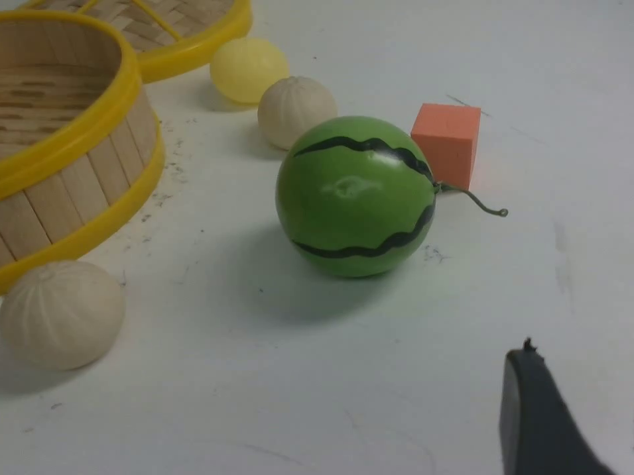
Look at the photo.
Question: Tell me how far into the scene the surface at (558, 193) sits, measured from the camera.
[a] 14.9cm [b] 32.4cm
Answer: b

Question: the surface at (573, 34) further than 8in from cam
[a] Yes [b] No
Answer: a

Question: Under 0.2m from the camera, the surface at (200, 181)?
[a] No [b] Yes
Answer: a

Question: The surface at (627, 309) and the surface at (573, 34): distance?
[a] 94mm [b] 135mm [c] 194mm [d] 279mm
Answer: d

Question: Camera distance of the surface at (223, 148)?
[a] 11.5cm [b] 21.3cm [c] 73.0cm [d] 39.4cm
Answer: d

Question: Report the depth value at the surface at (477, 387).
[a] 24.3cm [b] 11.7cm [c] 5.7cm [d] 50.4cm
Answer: a

